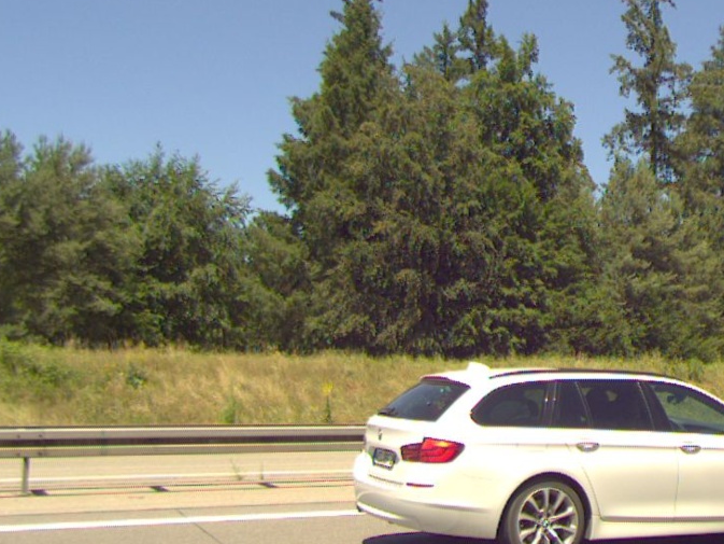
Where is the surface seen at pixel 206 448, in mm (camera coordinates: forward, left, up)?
(7150, 989, -1114)

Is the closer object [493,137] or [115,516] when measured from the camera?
[115,516]

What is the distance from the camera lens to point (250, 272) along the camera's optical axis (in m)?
57.3

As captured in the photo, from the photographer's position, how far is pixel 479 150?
58.3 meters

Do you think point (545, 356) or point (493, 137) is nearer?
point (545, 356)

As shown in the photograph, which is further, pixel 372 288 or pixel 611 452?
pixel 372 288

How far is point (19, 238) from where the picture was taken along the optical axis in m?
54.9

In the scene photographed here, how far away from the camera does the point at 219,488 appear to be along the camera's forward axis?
7.35m

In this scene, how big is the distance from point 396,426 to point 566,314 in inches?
1765

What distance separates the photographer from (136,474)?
694cm

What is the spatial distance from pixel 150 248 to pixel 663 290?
29440mm

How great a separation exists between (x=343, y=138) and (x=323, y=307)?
8287mm

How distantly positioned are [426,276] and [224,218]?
18.1 m

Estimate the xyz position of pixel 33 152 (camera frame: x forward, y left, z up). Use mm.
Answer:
(60443, 16737, 5830)

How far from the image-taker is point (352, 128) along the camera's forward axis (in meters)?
61.4

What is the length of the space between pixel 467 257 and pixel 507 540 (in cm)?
4455

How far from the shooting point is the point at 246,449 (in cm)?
718

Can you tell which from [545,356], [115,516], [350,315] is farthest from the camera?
[350,315]

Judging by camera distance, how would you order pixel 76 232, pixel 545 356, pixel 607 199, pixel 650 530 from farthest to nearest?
pixel 607 199, pixel 76 232, pixel 545 356, pixel 650 530

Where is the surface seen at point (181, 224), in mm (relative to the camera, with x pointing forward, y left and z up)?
(62981, 9851, 2433)

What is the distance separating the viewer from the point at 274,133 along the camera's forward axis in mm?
57060

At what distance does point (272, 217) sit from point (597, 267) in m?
19.5

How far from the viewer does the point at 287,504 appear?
722 centimetres
